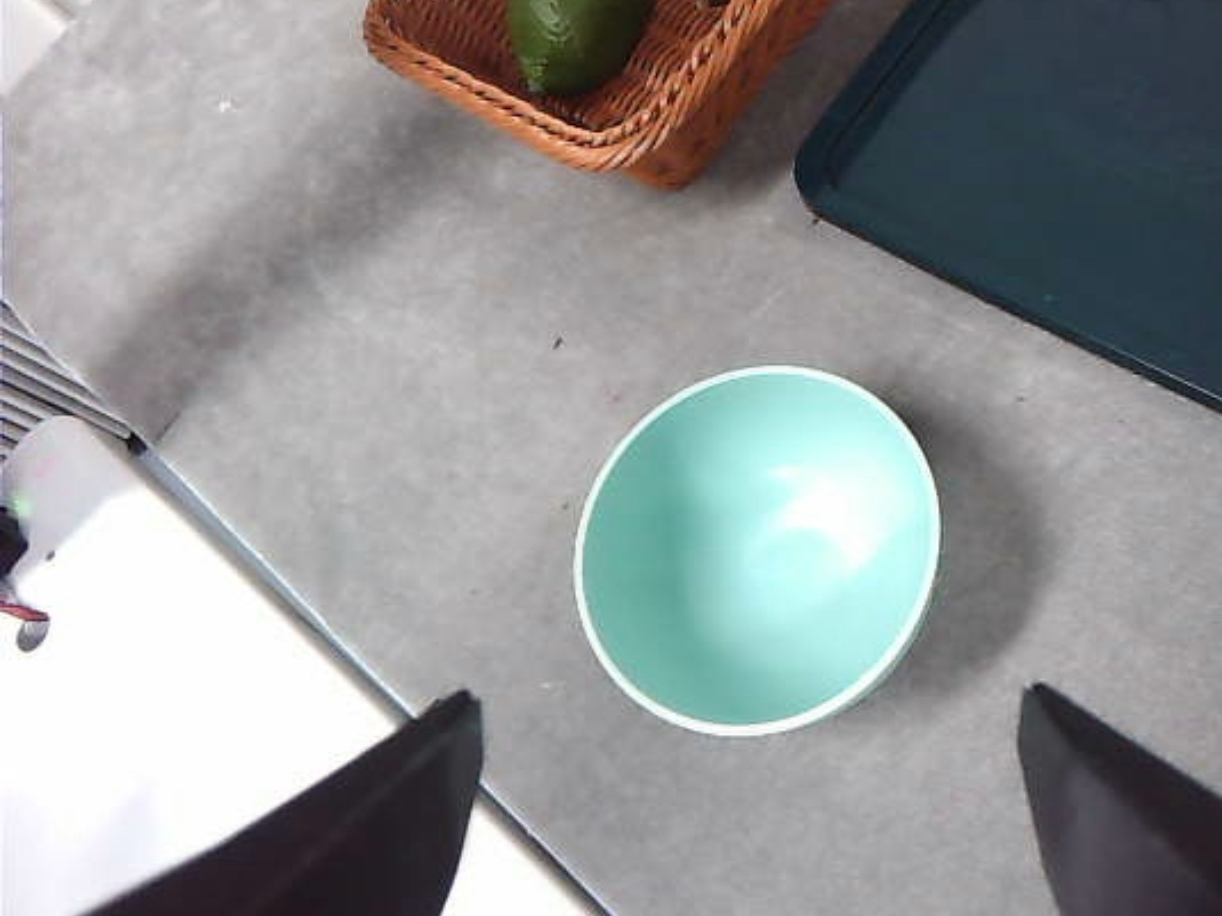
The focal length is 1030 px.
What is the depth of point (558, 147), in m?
0.401
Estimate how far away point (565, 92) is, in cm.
46.9
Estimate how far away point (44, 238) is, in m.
0.596
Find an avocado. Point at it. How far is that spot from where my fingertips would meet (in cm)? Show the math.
Where the fingertips would meet: pixel (757, 721), depth ≈ 12.3 cm
Avocado: pixel (576, 5), depth ≈ 43.9 cm
Forward = object depth - fingertip depth = 43.9 - 12.3 = 31.6 cm
Right of the fingertips ≈ -7.4 cm
Down from the fingertips ≈ -22.9 cm
Total distance = sqrt(forward^2 + right^2 + down^2) = sqrt(31.6^2 + (-7.4)^2 + (-22.9)^2) = 39.7 cm
